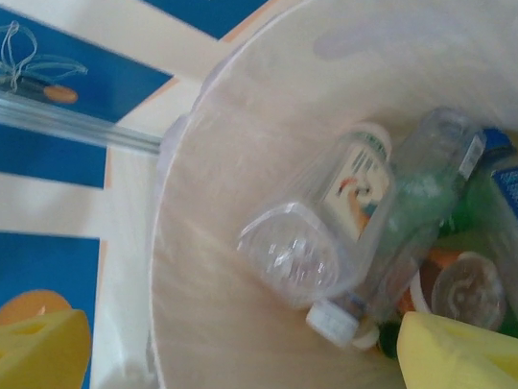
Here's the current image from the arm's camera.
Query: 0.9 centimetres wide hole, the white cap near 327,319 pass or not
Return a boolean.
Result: false
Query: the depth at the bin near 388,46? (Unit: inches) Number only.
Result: 8.1
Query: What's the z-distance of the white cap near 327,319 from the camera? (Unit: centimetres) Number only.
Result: 24.2
